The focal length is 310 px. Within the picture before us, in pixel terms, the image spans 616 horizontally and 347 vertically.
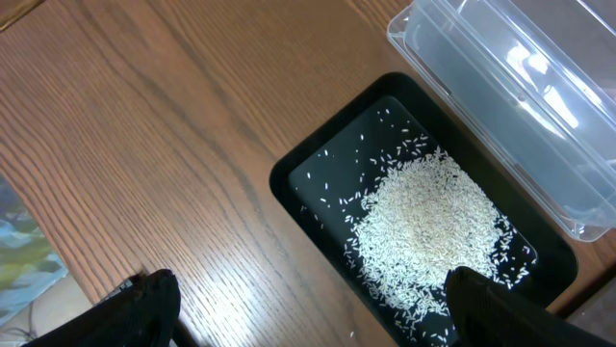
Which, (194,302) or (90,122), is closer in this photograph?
(194,302)

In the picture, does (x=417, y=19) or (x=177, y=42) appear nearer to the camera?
(x=417, y=19)

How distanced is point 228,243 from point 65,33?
0.333 m

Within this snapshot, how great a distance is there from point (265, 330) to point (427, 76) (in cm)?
33.5

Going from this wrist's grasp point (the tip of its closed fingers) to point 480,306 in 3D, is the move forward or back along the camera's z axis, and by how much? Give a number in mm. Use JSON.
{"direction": "back", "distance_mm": 17}

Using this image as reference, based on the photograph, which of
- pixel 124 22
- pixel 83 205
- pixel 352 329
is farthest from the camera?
pixel 124 22

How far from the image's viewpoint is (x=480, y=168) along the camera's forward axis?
0.338 m

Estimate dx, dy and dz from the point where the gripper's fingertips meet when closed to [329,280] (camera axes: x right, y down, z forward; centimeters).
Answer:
(2.2, 8.1, 23.9)

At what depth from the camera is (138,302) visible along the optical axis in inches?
2.92

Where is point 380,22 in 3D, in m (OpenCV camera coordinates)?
(0.085, -0.183, 0.378)

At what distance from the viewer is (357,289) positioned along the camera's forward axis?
1.086 ft

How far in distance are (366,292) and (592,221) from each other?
25.2 centimetres

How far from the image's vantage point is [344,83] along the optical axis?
367 mm

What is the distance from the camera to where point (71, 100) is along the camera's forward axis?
1.219 ft

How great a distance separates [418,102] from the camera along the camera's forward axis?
34.3cm

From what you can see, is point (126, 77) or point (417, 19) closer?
point (417, 19)

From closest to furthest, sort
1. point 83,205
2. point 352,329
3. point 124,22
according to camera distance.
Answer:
point 352,329
point 83,205
point 124,22

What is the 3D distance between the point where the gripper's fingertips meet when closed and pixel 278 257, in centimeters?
25.2

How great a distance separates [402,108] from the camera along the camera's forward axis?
1.173ft

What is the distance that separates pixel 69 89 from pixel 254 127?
23.2 centimetres

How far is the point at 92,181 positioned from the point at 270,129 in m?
0.213

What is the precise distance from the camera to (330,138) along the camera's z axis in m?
0.354

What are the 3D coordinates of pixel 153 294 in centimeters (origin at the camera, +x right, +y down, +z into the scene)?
(-4.1, 3.2, 8.1)

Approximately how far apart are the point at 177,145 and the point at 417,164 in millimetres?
273

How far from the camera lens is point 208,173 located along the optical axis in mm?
353

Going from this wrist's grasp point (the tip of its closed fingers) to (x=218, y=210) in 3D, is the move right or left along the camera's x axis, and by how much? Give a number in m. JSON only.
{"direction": "left", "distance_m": 0.101}

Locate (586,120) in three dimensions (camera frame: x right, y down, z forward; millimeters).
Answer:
(260, -50, 291)
